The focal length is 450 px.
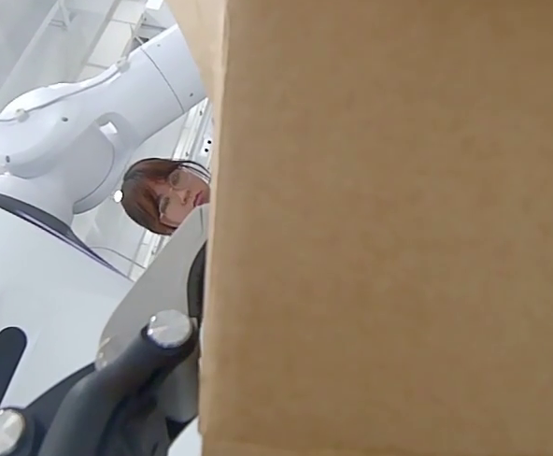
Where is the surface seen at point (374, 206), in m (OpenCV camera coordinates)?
(0.014, -0.004, 0.067)

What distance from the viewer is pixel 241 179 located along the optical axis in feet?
0.218

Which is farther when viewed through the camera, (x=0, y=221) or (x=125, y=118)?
(x=125, y=118)

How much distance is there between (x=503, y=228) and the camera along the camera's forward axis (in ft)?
0.220

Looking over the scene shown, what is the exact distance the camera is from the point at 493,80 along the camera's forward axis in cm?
7.4

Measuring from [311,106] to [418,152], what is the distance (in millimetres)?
18

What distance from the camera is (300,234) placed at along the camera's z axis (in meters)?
0.065

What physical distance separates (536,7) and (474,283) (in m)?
0.050

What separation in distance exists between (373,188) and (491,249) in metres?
0.019

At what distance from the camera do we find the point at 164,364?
7.6 cm

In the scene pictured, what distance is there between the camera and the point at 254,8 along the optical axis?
75 mm

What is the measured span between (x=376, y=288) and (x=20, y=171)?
46.3cm

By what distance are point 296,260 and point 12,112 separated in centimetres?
49.1

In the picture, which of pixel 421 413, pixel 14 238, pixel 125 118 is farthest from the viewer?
pixel 125 118

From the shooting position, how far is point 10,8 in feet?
14.178

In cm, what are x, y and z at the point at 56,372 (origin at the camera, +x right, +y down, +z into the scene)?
(-17.1, 11.0, 33.4)

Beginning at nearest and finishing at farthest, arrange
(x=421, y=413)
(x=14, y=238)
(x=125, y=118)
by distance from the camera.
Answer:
(x=421, y=413) → (x=14, y=238) → (x=125, y=118)

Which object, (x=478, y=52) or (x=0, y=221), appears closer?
(x=478, y=52)

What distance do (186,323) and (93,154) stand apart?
0.427m

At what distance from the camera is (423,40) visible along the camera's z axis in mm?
75

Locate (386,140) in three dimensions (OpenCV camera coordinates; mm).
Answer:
(17, -14, 70)

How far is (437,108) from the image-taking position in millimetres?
72
